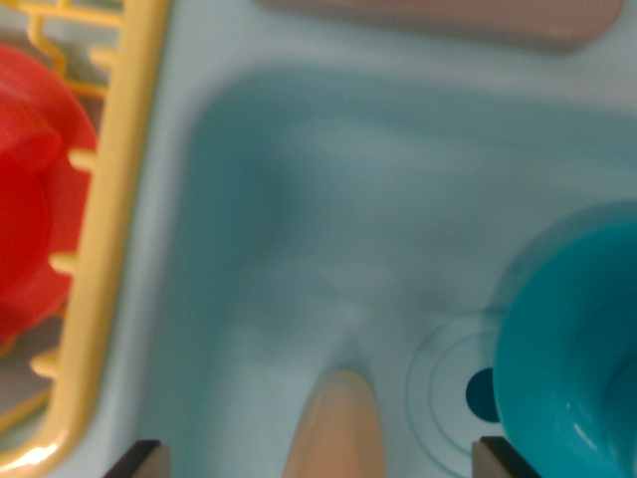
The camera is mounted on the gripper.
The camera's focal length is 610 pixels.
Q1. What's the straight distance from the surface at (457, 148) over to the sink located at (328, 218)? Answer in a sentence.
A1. Taking depth into account, the surface at (457, 148) and the sink located at (328, 218) are 48 millimeters apart.

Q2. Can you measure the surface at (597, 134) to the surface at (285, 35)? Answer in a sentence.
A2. In the real scene, the surface at (597, 134) and the surface at (285, 35) are separated by 86 millimeters, point to point.

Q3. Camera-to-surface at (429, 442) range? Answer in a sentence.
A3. From the lens, the surface at (429, 442) is about 206 millimeters away.

